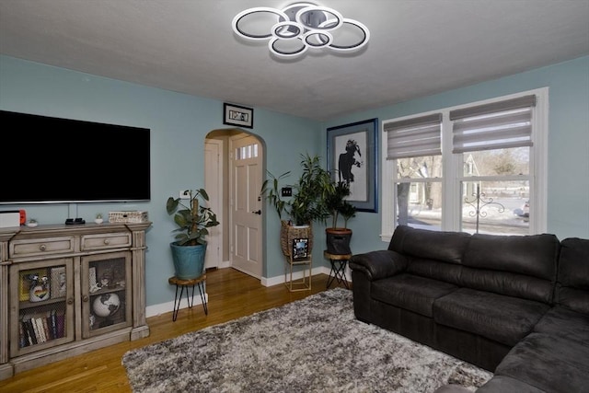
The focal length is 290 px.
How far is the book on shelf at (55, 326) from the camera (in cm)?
238.7
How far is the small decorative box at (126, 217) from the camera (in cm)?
278.3
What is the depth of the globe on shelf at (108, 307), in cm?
263.1
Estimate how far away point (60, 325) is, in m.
2.412
